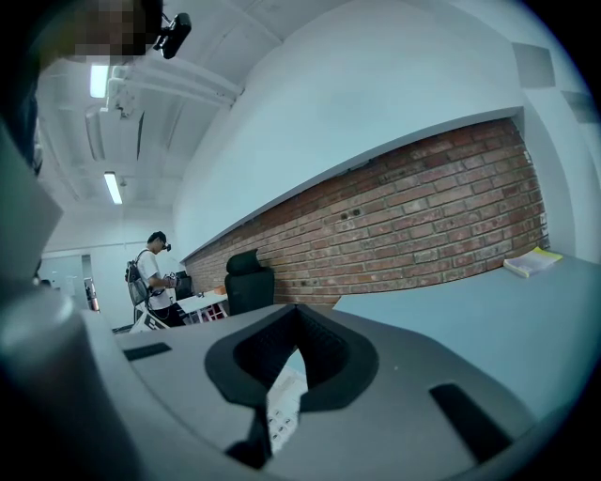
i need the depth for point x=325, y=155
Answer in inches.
25.2in, roughly.

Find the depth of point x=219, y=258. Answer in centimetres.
That's 172.0cm.

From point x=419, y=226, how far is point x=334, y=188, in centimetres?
~47.8cm

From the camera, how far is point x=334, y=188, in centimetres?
Point x=334, y=188 sits about 76.6cm away.

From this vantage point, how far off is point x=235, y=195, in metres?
It's 1.118m away.

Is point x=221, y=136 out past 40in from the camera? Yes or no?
Yes

